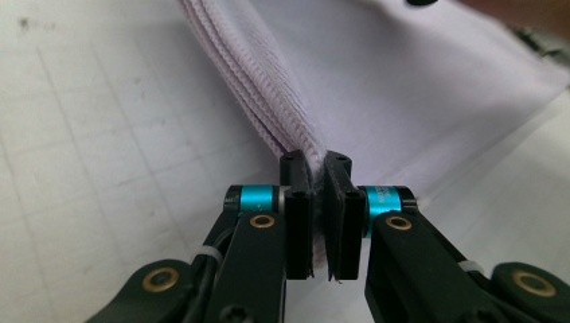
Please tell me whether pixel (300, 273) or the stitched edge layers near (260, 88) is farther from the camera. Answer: the stitched edge layers near (260, 88)
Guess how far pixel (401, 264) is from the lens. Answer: 5.8cm
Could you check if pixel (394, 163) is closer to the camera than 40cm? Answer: yep
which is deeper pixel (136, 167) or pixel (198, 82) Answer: pixel (198, 82)
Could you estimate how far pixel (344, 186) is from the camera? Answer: 7.8cm
